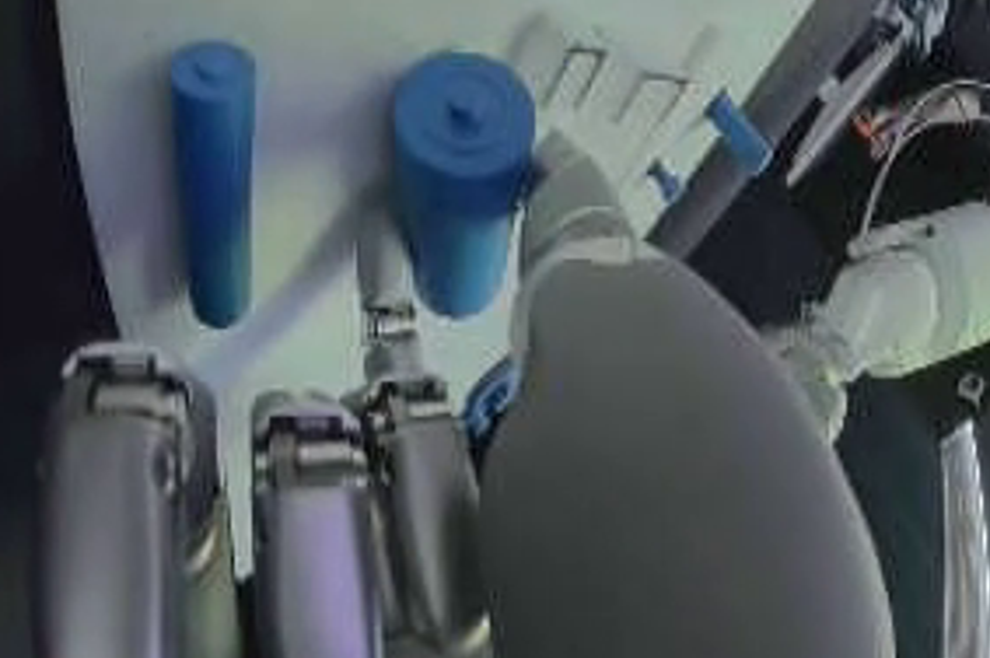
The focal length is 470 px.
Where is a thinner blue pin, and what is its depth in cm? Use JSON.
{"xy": [208, 169], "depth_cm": 6.7}
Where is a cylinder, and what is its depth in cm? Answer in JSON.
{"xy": [463, 169], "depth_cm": 10.0}
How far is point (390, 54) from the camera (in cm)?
9.7
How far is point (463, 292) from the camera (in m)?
0.133
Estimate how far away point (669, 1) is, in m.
0.152
